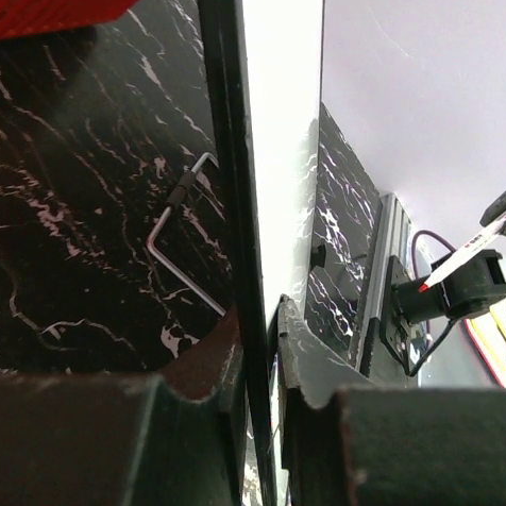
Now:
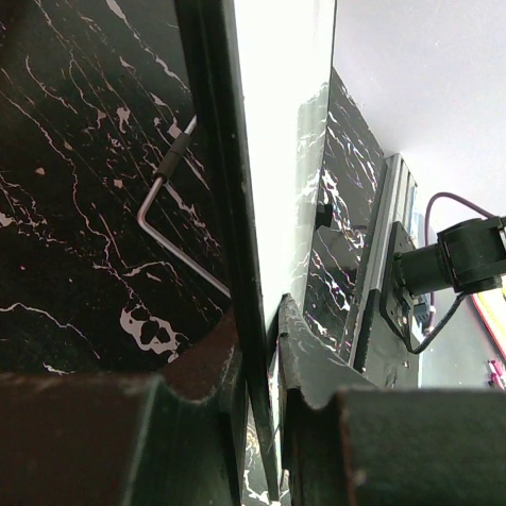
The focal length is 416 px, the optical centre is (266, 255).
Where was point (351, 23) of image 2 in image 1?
[346, 78]
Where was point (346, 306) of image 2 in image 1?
[349, 332]
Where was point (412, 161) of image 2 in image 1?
[406, 200]
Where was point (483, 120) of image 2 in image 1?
[468, 163]
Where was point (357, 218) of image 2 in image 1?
[357, 251]
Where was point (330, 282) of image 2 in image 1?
[334, 309]
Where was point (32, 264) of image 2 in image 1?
[94, 287]
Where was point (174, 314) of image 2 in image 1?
[204, 333]
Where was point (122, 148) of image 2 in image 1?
[159, 191]
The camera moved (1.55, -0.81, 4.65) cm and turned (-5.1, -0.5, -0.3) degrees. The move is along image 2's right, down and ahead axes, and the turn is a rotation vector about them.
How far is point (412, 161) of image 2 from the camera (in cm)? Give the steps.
Same point in image 1: (406, 200)
Lens distortion: small
Corrected for the turn = (406, 200) rotated by (5.1, 0.5, 0.3) degrees = (413, 162)
Parallax in x = 413 - 412 = 1 px, too small to triangulate
Depth by eye ≈ 79.6 cm
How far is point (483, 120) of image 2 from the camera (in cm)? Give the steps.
Same point in image 1: (468, 163)
Lens distortion: small
Corrected for the turn = (468, 163) rotated by (5.1, 0.5, 0.3) degrees = (478, 124)
Parallax in x = 478 - 483 = -5 px, too small to triangulate
Depth by eye ≈ 71.2 cm
